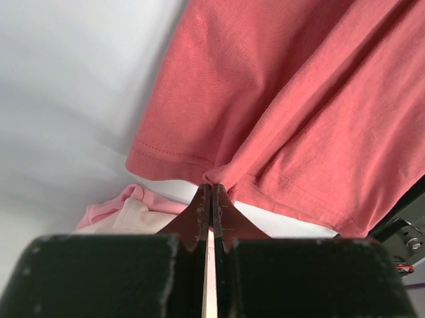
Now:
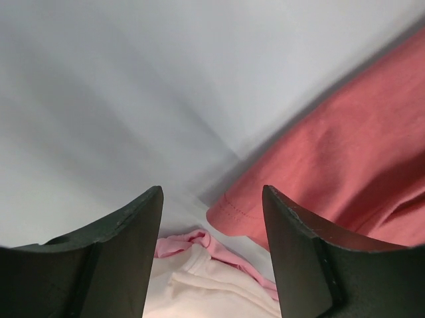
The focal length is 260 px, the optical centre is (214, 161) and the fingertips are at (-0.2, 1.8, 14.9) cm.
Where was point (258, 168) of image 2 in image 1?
[155, 93]
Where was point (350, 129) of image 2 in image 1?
[229, 17]
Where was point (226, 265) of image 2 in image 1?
[168, 215]
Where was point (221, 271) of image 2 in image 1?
[162, 220]
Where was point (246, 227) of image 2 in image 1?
[169, 166]
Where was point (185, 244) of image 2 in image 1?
[119, 203]
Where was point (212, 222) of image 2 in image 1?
[133, 170]
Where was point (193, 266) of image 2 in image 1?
[125, 220]
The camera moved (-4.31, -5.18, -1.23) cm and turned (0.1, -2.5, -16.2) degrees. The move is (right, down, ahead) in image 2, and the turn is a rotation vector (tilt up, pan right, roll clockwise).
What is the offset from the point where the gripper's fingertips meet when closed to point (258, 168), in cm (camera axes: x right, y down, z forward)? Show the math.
Match in image 1: (155, 93)
Lens distortion: small
Corrected for the turn = (155, 93) rotated by (-0.1, 2.5, 16.2) degrees = (188, 82)
Shift in y = 82 − 168 = -86 px
Pixels from centre = 82 − 161 = -79 px
Depth = (focal length × move down − pixels from centre × move ahead) / shift = (260 × (-5.18) − (-79) × (-1.23)) / (-86) = (-1346.8 − 97.17) / (-86) = -1443.97 / (-86) = 16.8 cm
Right of the camera = (x − centre x) × depth / focal length = (258 − 214) × 16.8 / 260 = 2.8 cm
Down from the camera = (y − centre y) × depth / focal length = (168 − 161) × 16.8 / 260 = 0.5 cm
From the fingertips = (right, down, depth) − fingertips = (2.8, 0.5, 16.8) − (-0.2, 1.8, 14.9) = (3.0, -1.3, 1.9) cm
If I closed now, would that point be between the fingertips? no
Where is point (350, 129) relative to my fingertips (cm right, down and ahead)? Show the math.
Match in image 1: (229, 17)
Lens distortion: small
Corrected for the turn = (229, 17) rotated by (-0.1, 2.5, 16.2) degrees = (280, 28)
Shift in y = 28 − 129 = -101 px
Pixels from centre = 28 − 161 = -133 px
Depth = (focal length × move down − pixels from centre × move ahead) / shift = (260 × (-5.18) − (-133) × (-1.23)) / (-101) = (-1346.8 − 163.59) / (-101) = -1510.39 / (-101) = 15.0 cm
Right of the camera = (x − centre x) × depth / focal length = (350 − 214) × 15.0 / 260 = 7.8 cm
Down from the camera = (y − centre y) × depth / focal length = (129 − 161) × 15.0 / 260 = -1.8 cm
From the fingertips = (right, down, depth) − fingertips = (7.8, -1.8, 15.0) − (-0.2, 1.8, 14.9) = (8.0, -3.6, 0.1) cm
If I closed now, would that point be between the fingertips? no
